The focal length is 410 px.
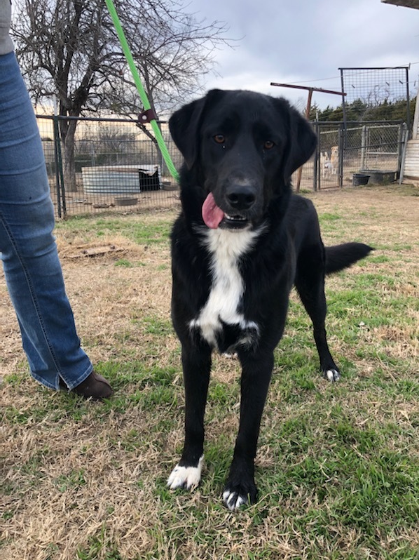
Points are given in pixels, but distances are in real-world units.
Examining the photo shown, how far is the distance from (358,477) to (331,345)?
1207mm

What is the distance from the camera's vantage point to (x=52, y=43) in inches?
435

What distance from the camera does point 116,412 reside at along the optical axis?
2.06 m

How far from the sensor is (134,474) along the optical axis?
1683mm

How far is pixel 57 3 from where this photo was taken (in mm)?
10563

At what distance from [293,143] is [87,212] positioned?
7.11m

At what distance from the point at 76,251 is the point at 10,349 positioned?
2.40 metres

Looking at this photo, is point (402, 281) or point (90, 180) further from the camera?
point (90, 180)

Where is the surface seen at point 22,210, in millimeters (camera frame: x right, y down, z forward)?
(-788, -293, 1723)

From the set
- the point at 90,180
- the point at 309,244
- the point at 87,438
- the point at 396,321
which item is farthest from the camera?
the point at 90,180

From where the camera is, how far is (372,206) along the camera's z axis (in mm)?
8656

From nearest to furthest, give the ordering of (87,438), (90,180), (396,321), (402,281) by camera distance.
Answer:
1. (87,438)
2. (396,321)
3. (402,281)
4. (90,180)

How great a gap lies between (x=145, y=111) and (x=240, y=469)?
207 centimetres

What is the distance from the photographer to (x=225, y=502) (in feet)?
5.10

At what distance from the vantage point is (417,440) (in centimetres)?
185

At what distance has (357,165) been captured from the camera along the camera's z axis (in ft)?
47.5

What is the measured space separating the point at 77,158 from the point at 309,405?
9097 millimetres

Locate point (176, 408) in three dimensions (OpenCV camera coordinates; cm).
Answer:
(-17, 66, 211)

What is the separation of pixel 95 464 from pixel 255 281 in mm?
1016

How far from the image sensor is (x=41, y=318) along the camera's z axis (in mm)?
1933

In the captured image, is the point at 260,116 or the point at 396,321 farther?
the point at 396,321

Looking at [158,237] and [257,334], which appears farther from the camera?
[158,237]

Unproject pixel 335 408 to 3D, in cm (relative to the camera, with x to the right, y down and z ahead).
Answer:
(64, 65, 207)
